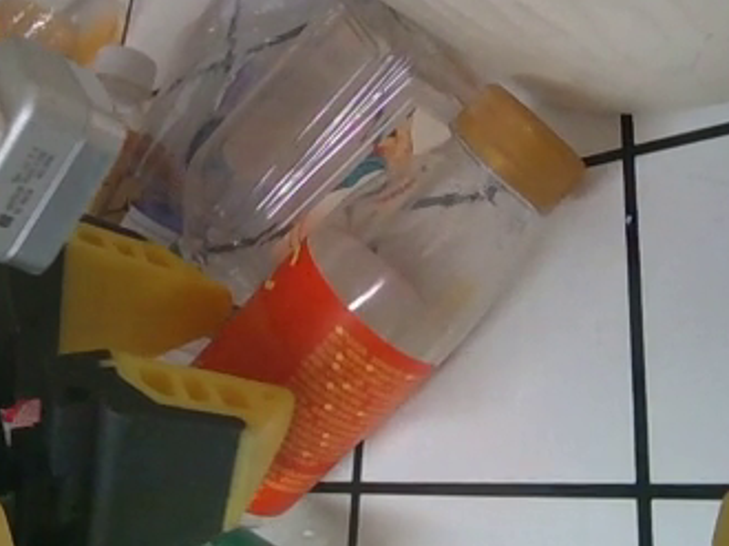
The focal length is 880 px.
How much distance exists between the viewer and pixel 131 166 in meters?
0.387

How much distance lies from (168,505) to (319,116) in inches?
5.82

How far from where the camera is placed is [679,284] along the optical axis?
0.809 feet

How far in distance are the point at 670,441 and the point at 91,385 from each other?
149 millimetres

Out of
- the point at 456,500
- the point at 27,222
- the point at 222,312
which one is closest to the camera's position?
the point at 27,222

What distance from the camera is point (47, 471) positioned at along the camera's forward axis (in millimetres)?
198

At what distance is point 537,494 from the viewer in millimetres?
256

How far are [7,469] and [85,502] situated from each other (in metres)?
0.019

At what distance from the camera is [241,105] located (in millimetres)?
339

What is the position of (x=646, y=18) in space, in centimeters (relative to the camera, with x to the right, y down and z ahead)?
(6.8, -6.2, 21.0)

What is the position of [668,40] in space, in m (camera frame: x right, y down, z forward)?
(0.077, -0.059, 0.219)

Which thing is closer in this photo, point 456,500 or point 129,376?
point 129,376

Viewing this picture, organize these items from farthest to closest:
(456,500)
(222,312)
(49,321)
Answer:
(222,312) > (456,500) > (49,321)

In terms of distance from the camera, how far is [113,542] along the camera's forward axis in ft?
0.689

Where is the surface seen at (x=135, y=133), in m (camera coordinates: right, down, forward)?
(-0.105, -0.064, 0.396)

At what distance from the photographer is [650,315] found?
249mm

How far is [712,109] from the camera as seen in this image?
0.255m

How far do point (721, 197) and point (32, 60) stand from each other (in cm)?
18.5

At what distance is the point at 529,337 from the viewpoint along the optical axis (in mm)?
272

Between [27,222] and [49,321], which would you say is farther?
[49,321]

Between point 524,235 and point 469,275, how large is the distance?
0.068 feet

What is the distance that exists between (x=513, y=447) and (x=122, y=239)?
138mm

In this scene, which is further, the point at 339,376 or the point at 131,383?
the point at 339,376
